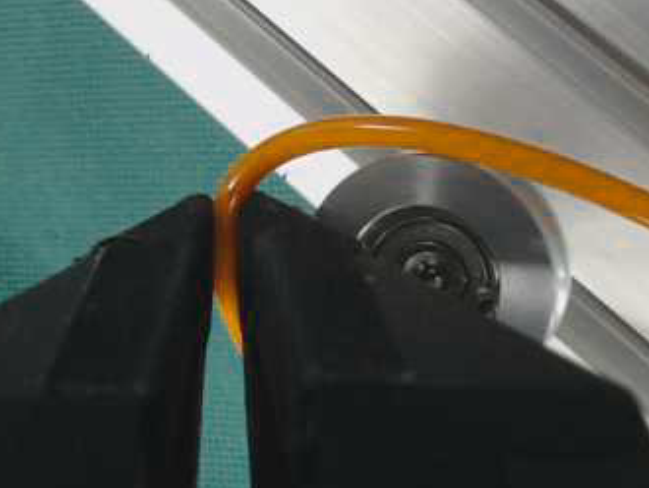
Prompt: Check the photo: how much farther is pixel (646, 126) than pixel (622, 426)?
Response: 4.3 in, approximately.

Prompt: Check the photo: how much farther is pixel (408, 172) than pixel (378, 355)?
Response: 3.0 in, approximately.

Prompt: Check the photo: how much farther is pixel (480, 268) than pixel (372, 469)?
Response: 3.0 in, approximately.

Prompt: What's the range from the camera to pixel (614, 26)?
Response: Estimated at 7.6 in.

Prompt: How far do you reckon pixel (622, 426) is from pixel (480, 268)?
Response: Just about 2.8 in.

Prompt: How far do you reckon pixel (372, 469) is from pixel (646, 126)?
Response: Roughly 5.0 in.

